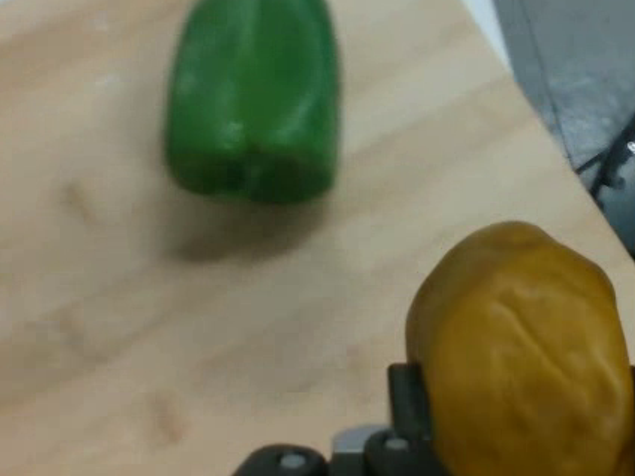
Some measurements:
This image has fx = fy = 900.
Measured from the camera, the point at 561,439 is 15.8 centimetres away.
The point at 472,424 is at a depth of 16.4 centimetres.
The yellow-brown potato at 528,384 appears at a camera distance of 16.3 centimetres.
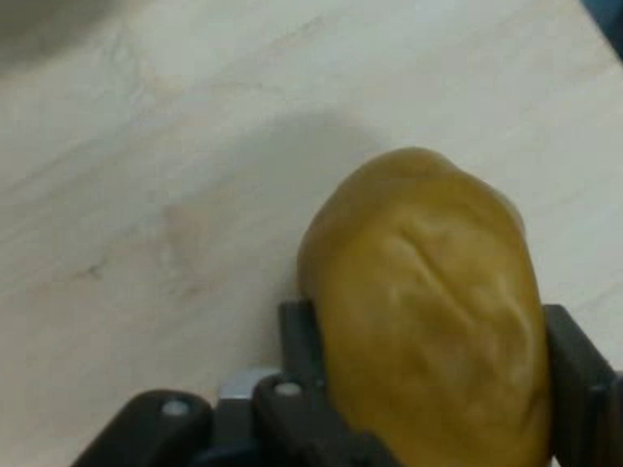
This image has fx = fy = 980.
Measured from the camera, the potato at 432,315 is 17.1 centimetres away.
The board at 67,209 is at a depth of 24.7 centimetres.
The point at 309,169 appears at a camera distance of 25.3 centimetres.
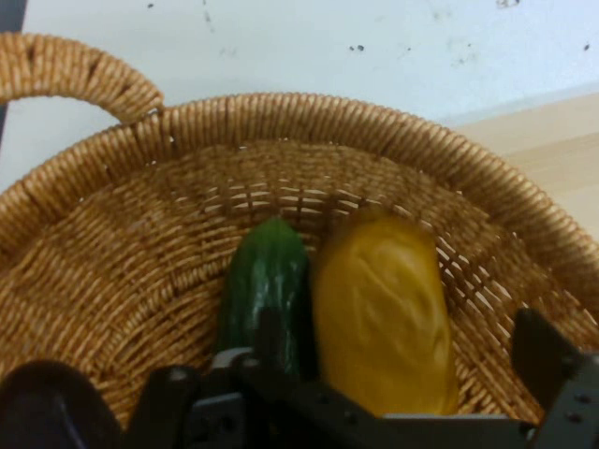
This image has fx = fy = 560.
Measured from the camera, the yellow-orange fruit at 384,313 is 19.1 centimetres away.
The point at 207,271 is at a depth of 25.4 centimetres.
The point at 122,242 appears at a camera distance of 24.1 centimetres.
